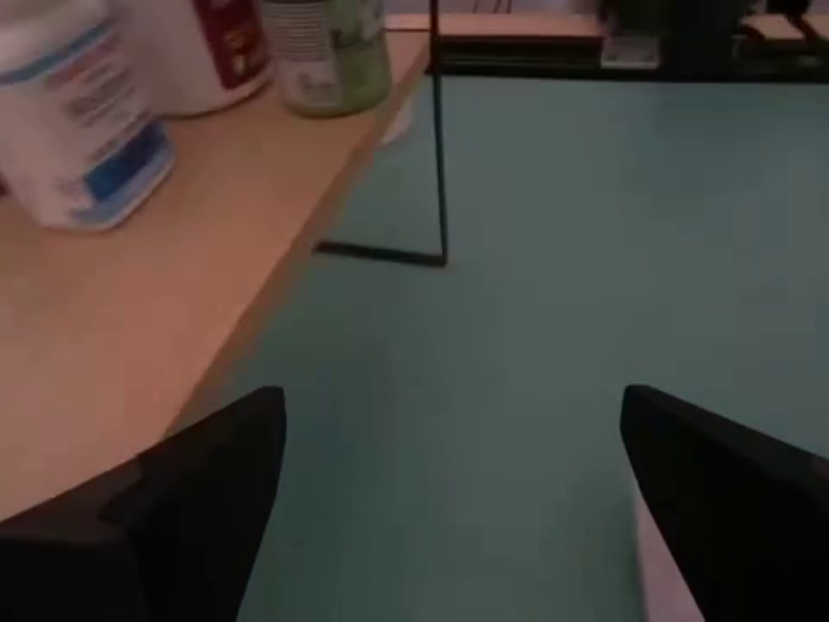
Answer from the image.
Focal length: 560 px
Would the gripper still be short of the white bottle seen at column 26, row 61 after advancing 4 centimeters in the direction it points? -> yes
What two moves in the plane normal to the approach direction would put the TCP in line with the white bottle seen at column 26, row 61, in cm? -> Move 11.8 centimeters to the left and 7.0 centimeters up to align with the white bottle seen at column 26, row 61.
